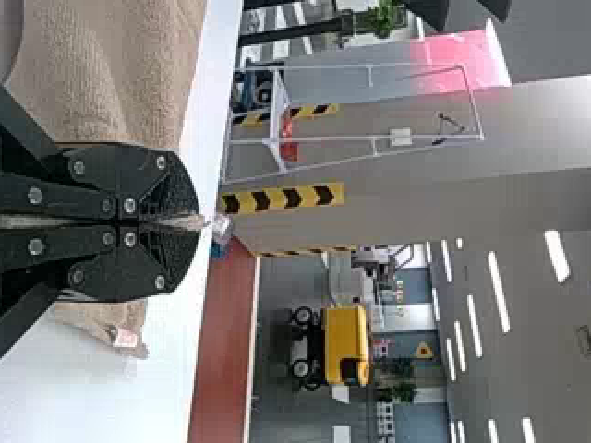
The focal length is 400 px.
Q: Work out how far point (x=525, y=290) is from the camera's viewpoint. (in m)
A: 4.77 m
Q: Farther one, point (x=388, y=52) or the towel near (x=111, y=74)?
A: point (x=388, y=52)
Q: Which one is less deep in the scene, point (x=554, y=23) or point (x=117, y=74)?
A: point (x=117, y=74)
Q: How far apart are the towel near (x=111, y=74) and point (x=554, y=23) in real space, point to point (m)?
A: 4.30 m
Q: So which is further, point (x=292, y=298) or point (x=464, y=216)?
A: point (x=292, y=298)
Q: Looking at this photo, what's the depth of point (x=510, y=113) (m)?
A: 2.23 m
